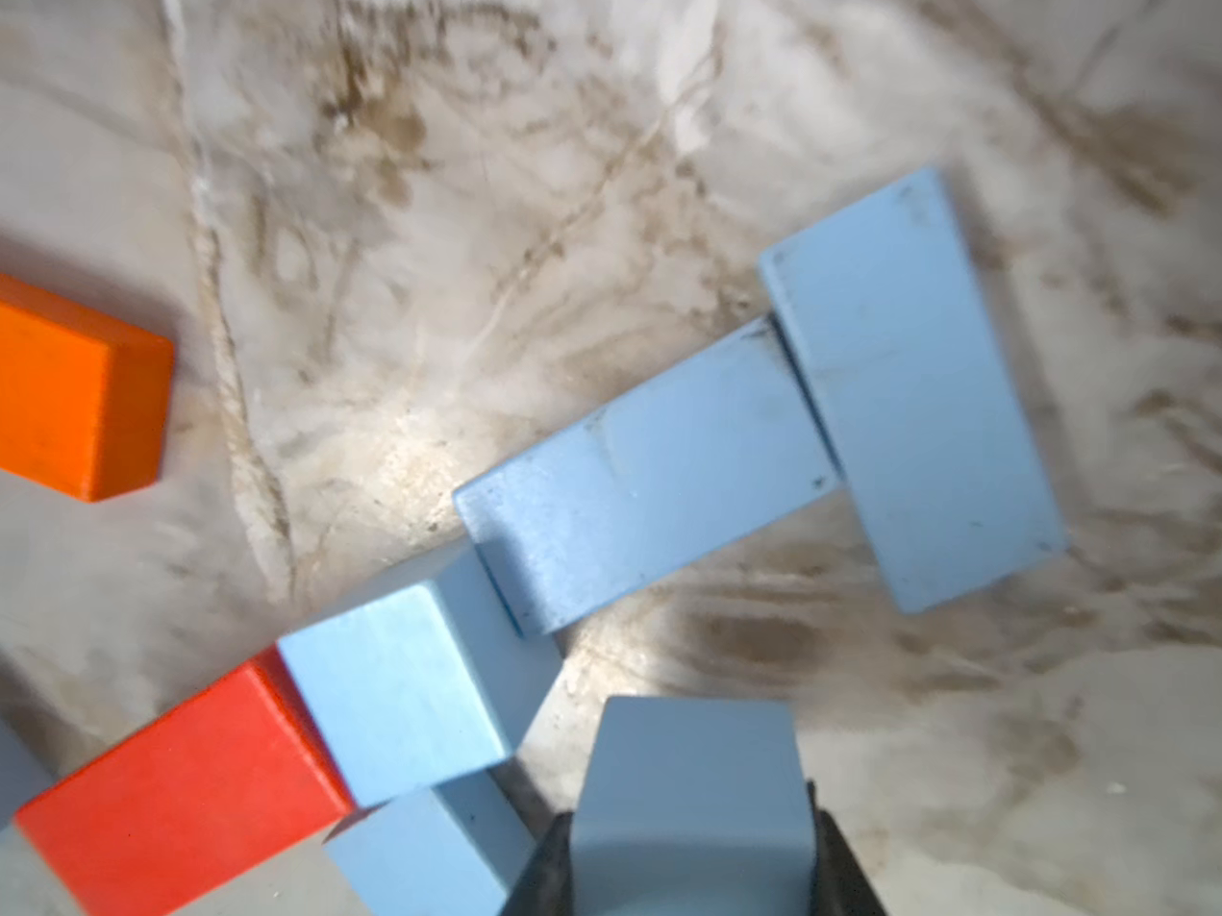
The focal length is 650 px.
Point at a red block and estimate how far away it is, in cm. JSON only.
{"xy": [183, 804], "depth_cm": 10.9}
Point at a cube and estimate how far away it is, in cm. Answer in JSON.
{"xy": [401, 694], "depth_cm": 10.1}
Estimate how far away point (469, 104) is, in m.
0.111
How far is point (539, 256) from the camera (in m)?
0.115
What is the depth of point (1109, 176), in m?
0.105
